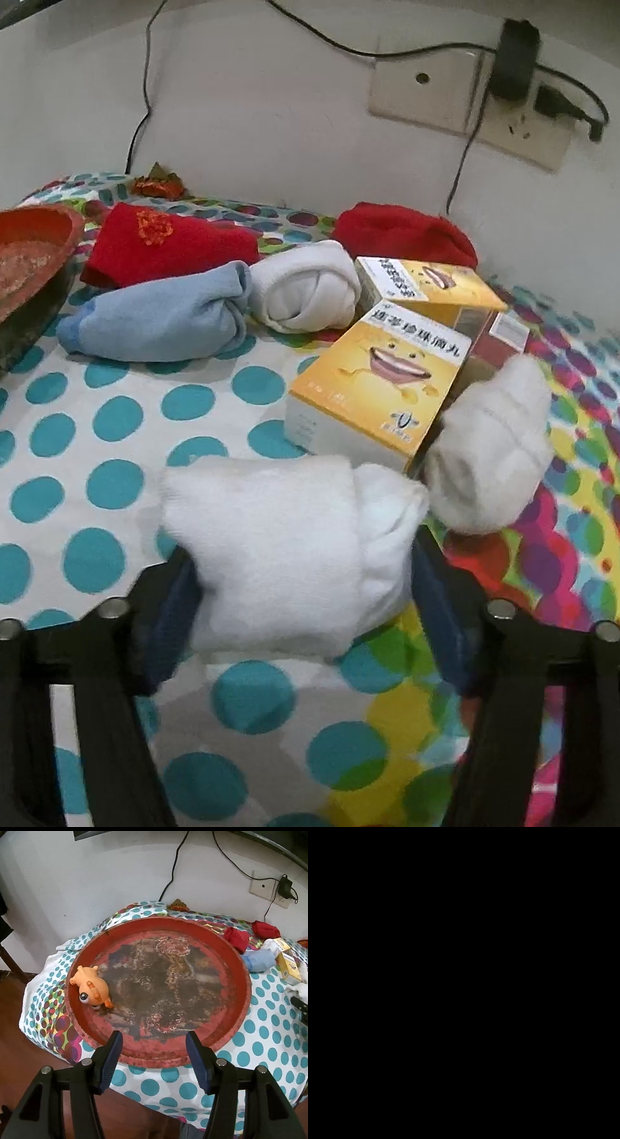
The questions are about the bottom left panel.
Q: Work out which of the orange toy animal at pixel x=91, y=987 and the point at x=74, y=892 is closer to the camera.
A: orange toy animal at pixel x=91, y=987
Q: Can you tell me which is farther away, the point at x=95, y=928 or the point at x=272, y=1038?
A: point at x=95, y=928
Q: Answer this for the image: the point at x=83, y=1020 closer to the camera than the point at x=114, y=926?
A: yes
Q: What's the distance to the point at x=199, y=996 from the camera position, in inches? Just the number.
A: 9.2
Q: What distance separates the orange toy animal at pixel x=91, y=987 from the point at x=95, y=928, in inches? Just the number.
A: 17.7
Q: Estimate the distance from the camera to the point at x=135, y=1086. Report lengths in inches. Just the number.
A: 6.1
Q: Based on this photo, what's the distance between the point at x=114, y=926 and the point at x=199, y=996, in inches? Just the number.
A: 9.5
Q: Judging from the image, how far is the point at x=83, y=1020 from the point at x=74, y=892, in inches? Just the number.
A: 20.8
